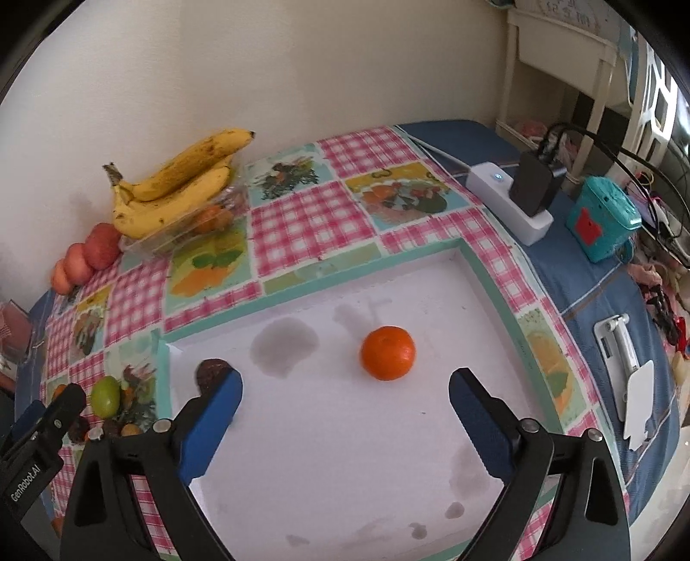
What's the z-distance of the point at (431,171) from the camera?
Answer:
approximately 0.314 metres
What's the z-distance of the point at (355,312) from the camera?
Answer:
approximately 0.223 metres
What's the z-distance of the point at (175,162) from the camera?
Answer:
approximately 0.246 metres
What's the z-distance of the point at (457,430) from the camera?
Answer:
approximately 0.165 metres
What's the z-distance of the point at (330,189) from the camera?
Answer:
approximately 0.315 metres
What's the z-distance of the point at (393,341) from the camera?
Answer:
approximately 0.175 metres
